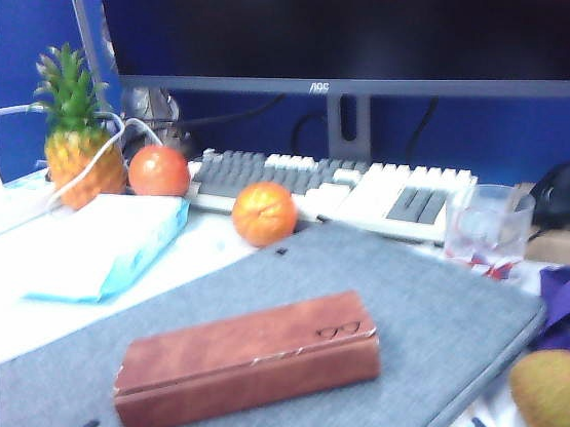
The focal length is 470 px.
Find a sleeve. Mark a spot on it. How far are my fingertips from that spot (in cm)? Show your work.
Where the fingertips would meet: pixel (285, 426), depth ~ 9.6 cm
Sleeve: pixel (426, 338), depth ~ 34.2 cm
Ahead = object depth - fingertip depth = 34.2 - 9.6 = 24.6 cm
Right of the fingertips ~ 8.0 cm
Down from the fingertips ~ 3.1 cm
Straight-line distance = sqrt(ahead**2 + right**2 + down**2) = sqrt(24.6**2 + 8.0**2 + 3.1**2) = 26.1 cm
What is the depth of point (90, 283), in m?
0.454
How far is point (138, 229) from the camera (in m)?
0.527
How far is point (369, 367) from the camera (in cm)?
30.0
